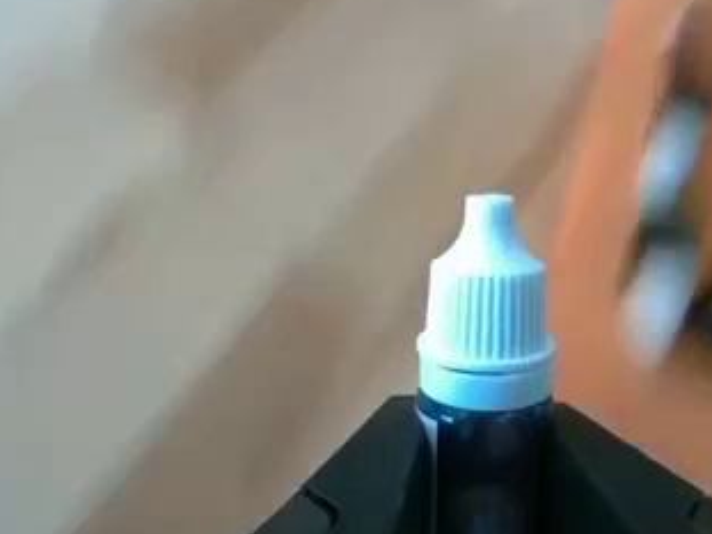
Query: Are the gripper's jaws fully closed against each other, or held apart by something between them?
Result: They are held apart by something between them.
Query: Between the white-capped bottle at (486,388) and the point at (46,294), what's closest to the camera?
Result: The white-capped bottle at (486,388)
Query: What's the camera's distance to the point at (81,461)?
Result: 161 mm
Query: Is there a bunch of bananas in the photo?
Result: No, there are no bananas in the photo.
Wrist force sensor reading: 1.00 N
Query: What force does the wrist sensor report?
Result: 1.00 N
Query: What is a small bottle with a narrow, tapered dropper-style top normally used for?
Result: It is normally used for dispensing liquid in small drops.
